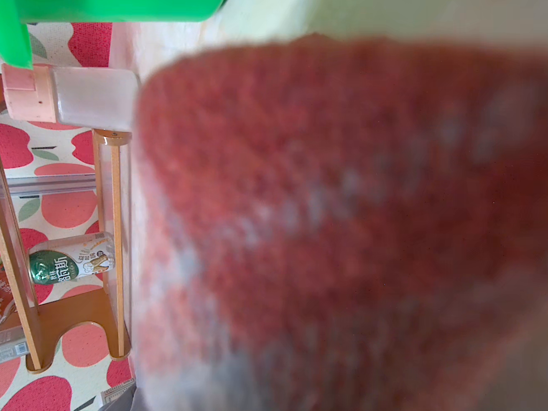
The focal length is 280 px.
Say which is more distant from the camera: point (33, 261) or point (490, 16).
Point (33, 261)
Can you tell how far point (22, 306) is from the camera?
About 18.4 in
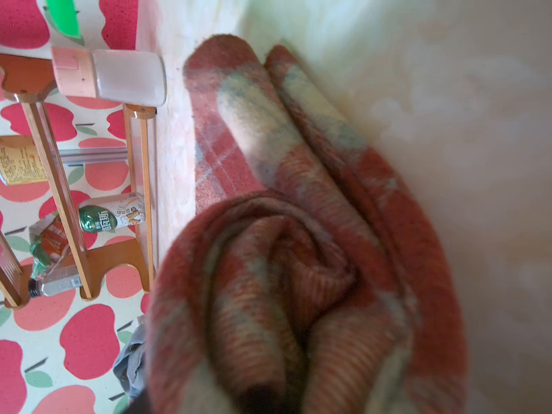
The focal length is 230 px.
Say which is more distant from the camera: point (78, 117) or point (287, 112).
Point (78, 117)
Can you tell how far point (496, 233) is from the camera?
About 2.8 in
